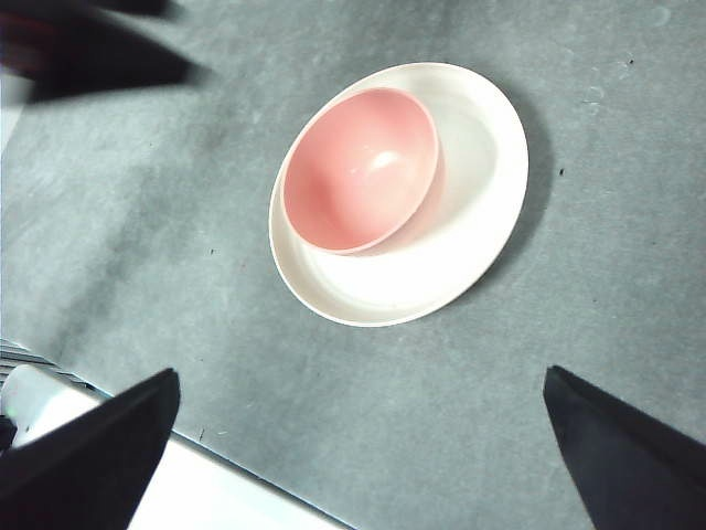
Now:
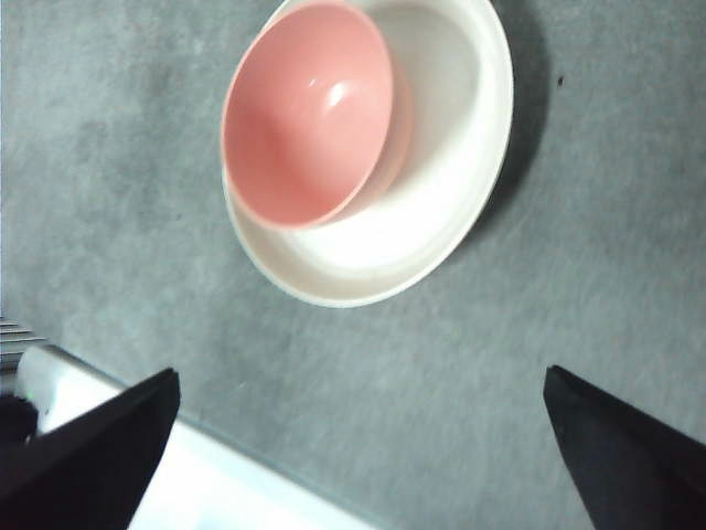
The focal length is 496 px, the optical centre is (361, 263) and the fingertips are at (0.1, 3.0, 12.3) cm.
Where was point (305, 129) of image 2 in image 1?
[349, 184]
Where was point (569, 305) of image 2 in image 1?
[562, 341]
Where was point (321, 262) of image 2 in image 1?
[346, 294]
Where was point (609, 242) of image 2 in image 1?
[596, 293]
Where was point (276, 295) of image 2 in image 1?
[298, 323]
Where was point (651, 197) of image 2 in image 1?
[630, 261]
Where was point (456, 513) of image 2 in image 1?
[451, 525]
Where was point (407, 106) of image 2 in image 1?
[441, 174]
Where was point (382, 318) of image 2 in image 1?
[397, 346]
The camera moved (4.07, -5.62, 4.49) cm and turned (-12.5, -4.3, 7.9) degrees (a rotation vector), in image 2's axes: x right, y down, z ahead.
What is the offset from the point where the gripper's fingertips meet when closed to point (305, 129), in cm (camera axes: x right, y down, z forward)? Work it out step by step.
Same point in image 1: (349, 184)
Lens distortion: small
Corrected for the turn = (349, 184) rotated by (12.5, 4.3, -7.9) degrees = (367, 67)
Disparity in x = 367 - 305 = 62 px
Pixels from centre = 367 - 361 = 6 px
Depth = (focal length * move right - pixels from centre * move ahead) / disparity = (496 * 4.07 - 6 * 4.49) / 62 = (2018.72 - 26.94) / 62 = 1991.78 / 62 = 32.1 cm
Right of the camera = (x - centre x) * depth / focal length = (305 - 361) * 32.1 / 496 = -3.6 cm
Down from the camera = (y - centre y) * depth / focal length = (129 - 263) * 32.1 / 496 = -8.7 cm
From the fingertips = (right, down, depth) - fingertips = (-3.6, -8.7, 32.1) - (0.1, 3.0, 12.3) = (-3.7, -11.7, 19.8) cm
Between the fingers? no
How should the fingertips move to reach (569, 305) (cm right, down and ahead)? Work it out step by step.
Same point in image 1: (562, 341)
Lens distortion: small
Corrected for the turn = (562, 341) rotated by (12.5, 4.3, -7.9) degrees = (607, 201)
Disparity in y = 201 - 305 = -104 px
Pixels from centre = 201 - 263 = -62 px
Depth = (focal length * move down - pixels from centre * move ahead) / disparity = (496 * (-5.62) - (-62) * 4.49) / (-104) = (-2787.52 - (-278.38)) / (-104) = -2509.14 / (-104) = 24.1 cm
Right of the camera = (x - centre x) * depth / focal length = (569 - 361) * 24.1 / 496 = 10.1 cm
Down from the camera = (y - centre y) * depth / focal length = (305 - 263) * 24.1 / 496 = 2.0 cm
From the fingertips = (right, down, depth) - fingertips = (10.1, 2.0, 24.1) - (0.1, 3.0, 12.3) = (10.0, -1.0, 11.8) cm
Between the fingers? no
